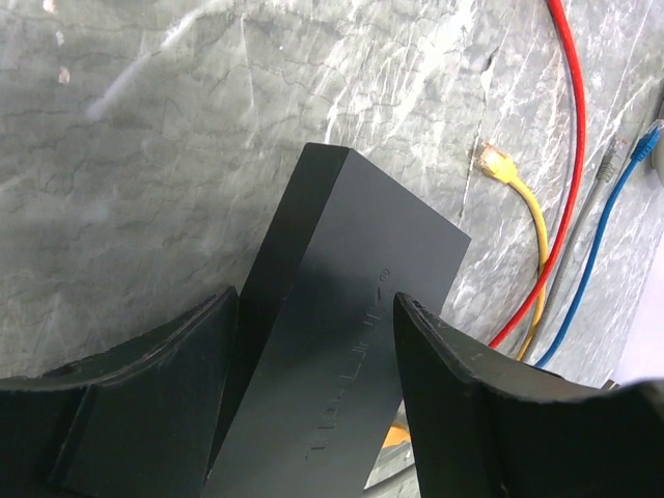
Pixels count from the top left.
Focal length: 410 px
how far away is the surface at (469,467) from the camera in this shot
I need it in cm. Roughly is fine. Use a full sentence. The camera is separated from the surface at (469,467) by 7 cm.
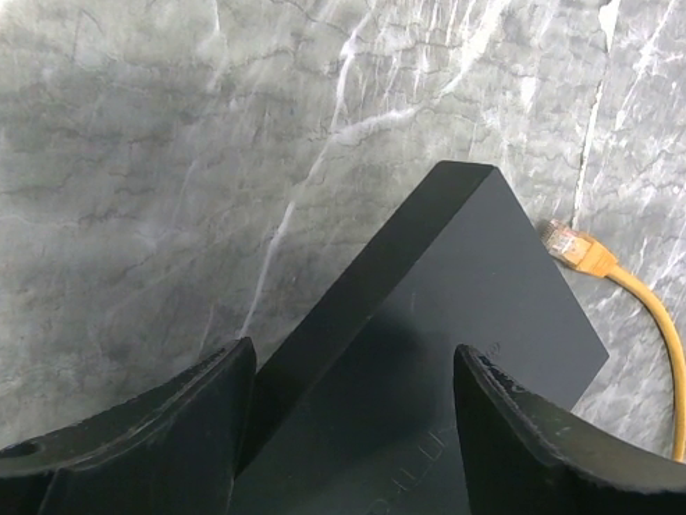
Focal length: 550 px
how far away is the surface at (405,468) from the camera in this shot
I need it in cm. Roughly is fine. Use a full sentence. The camera is separated from the surface at (405,468) by 16 cm.
